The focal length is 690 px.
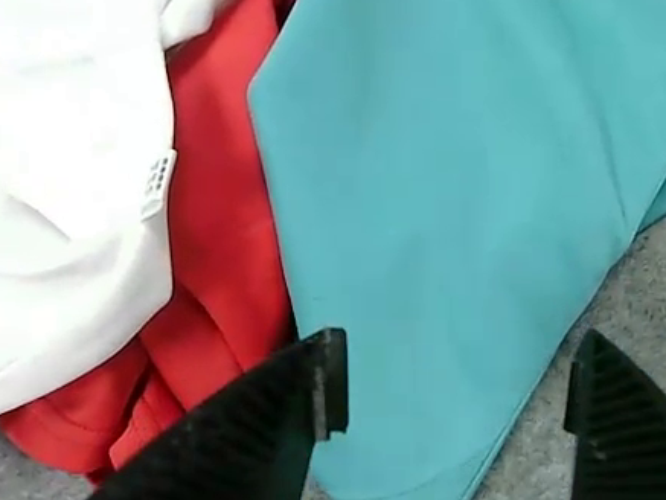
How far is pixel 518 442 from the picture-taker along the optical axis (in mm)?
258

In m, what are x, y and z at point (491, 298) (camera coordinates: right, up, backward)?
(0.048, -0.015, -0.209)

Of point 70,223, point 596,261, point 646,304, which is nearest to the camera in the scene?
point 70,223

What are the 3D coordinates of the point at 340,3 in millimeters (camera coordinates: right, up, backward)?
(2, 66, -182)

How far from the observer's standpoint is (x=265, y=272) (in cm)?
21.2

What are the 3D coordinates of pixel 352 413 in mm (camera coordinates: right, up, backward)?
(6, -49, -210)

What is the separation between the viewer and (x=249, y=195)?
0.20 m

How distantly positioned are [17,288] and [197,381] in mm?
68

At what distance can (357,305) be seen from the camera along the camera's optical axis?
200mm

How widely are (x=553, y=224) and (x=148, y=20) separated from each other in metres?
0.13

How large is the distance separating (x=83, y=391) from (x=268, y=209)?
0.09 metres

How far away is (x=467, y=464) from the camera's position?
0.732 ft

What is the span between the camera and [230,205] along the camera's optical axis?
0.656 ft

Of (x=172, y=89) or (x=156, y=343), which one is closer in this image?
(x=172, y=89)

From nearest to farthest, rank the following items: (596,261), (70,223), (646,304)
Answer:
(70,223) → (596,261) → (646,304)

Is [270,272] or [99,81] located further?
[270,272]

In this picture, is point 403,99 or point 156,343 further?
point 156,343

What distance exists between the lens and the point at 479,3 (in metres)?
0.20

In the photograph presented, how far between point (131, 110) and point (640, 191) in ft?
0.49

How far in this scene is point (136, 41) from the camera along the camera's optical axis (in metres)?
0.18

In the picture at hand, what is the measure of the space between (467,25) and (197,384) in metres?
0.14

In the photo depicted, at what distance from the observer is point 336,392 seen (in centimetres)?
12.3
